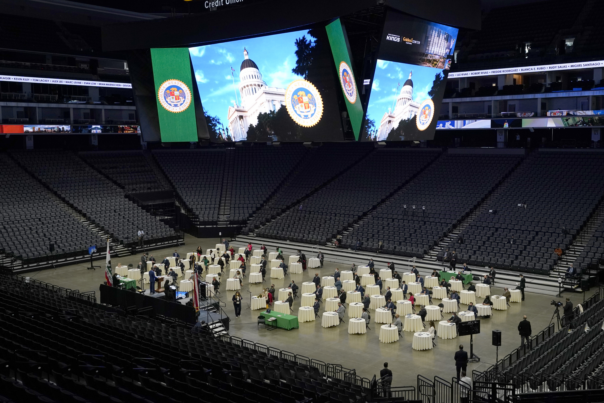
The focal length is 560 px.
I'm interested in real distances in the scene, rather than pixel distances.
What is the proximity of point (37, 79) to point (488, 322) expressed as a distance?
40049 millimetres

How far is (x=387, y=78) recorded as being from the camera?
26.8m

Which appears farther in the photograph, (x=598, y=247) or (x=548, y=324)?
(x=598, y=247)

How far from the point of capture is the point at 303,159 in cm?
5494

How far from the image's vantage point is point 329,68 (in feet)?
85.8

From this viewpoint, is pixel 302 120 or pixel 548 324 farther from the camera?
pixel 302 120

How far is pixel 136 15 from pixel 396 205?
96.6ft

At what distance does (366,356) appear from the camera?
68.0 feet

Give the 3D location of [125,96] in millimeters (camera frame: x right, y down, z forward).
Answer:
(-17146, -10194, 54781)

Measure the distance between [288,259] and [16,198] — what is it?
2097 cm

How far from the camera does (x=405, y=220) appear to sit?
39625 millimetres

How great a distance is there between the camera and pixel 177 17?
29.2 metres

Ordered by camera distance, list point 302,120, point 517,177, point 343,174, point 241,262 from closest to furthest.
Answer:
point 302,120 → point 241,262 → point 517,177 → point 343,174

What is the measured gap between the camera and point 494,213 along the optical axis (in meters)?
37.1

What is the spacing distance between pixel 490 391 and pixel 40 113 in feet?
153

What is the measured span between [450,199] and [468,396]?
1047 inches

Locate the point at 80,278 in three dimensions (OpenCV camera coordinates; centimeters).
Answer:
(-1298, 449, 3306)

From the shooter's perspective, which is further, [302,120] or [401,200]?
[401,200]

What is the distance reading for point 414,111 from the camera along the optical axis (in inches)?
1139

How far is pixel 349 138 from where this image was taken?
1063 inches

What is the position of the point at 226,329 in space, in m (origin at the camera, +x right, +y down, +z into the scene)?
(-3.11, 5.27, 23.27)

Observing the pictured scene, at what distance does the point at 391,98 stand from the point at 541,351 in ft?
46.0

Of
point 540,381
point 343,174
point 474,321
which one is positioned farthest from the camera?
point 343,174
